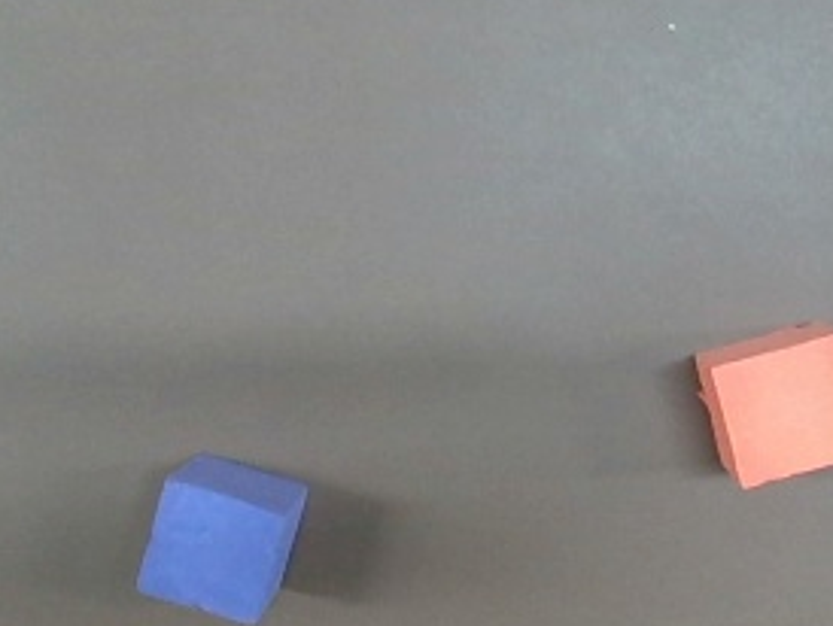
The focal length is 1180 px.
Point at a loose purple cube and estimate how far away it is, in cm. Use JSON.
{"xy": [223, 539], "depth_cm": 55.5}
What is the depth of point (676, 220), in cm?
57.9
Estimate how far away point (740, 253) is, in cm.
58.1
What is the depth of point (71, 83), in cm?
57.9
